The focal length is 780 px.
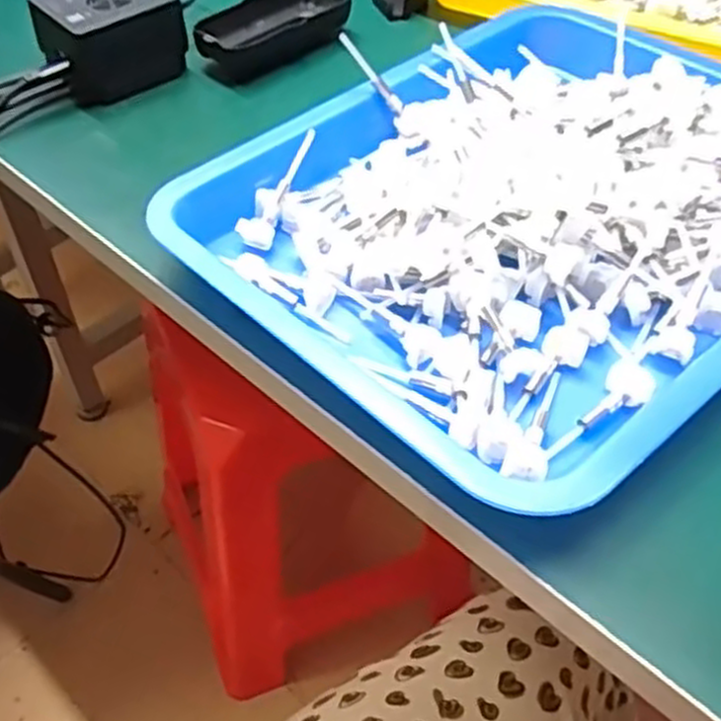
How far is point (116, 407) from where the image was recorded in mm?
1304

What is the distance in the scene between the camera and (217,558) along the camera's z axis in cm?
79.9

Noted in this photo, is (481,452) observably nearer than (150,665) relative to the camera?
Yes

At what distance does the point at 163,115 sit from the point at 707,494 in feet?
1.275

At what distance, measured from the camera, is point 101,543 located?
1.069 metres

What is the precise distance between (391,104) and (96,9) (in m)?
0.201

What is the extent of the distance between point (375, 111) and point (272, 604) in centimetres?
59.2

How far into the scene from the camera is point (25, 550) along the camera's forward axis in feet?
3.327

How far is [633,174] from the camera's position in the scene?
1.314 ft

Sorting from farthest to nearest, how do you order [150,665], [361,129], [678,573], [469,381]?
1. [150,665]
2. [361,129]
3. [469,381]
4. [678,573]

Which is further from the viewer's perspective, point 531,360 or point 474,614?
point 474,614

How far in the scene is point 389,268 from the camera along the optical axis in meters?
0.382

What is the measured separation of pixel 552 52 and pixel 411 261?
225mm

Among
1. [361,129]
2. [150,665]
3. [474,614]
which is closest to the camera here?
[361,129]

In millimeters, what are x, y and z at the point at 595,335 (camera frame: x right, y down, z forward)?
(104, -10, 364)

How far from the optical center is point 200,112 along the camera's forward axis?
0.520 metres

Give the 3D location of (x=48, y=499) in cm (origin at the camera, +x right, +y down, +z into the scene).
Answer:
(-43.0, 19.1, 102.9)

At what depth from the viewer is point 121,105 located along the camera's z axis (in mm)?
516

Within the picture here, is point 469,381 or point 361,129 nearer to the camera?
point 469,381

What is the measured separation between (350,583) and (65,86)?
0.622 m

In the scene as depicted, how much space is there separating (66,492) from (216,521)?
1.304 ft

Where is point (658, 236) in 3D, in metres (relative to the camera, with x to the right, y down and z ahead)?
(0.136, -0.055, 0.384)

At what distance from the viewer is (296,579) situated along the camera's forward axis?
1097 mm
